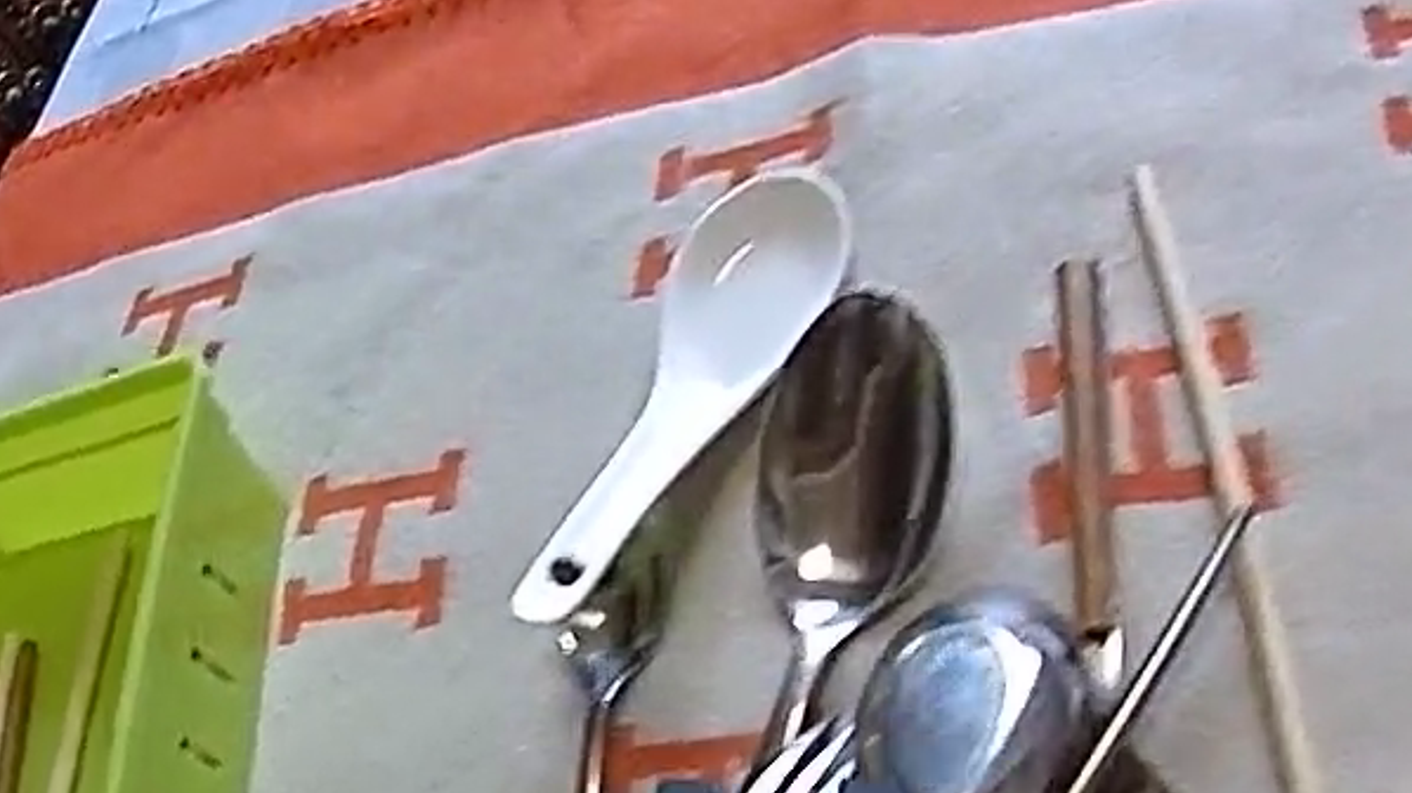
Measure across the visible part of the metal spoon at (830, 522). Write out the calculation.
Physical span ~ 3.5 cm
Edges: (756, 518), (937, 530)
Apparent span = sqrt((937 - 756)**2 + (530 - 518)**2) = 181 px
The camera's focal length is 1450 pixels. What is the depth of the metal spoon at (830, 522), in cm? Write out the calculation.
Distance = focal length * physical span / apparent span = 1450 * 3.5 / 181 = 28.0 cm
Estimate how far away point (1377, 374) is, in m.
0.258
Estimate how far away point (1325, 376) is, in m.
0.261
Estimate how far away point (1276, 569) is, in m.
0.245
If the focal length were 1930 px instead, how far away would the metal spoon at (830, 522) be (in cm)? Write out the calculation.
Distance = focal length * physical span / apparent span = 1930 * 3.5 / 181 = 37.3 cm
